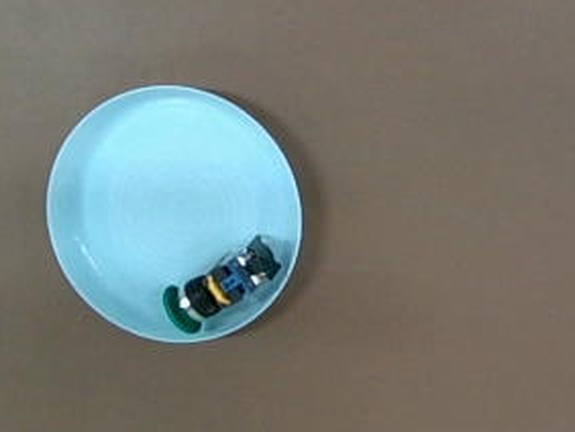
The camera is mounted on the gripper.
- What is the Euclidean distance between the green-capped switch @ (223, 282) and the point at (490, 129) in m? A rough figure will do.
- approximately 0.21 m
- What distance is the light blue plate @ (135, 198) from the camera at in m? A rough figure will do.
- approximately 0.59 m
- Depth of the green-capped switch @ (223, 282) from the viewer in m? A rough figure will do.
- approximately 0.56 m
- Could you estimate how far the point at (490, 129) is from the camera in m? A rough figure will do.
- approximately 0.53 m
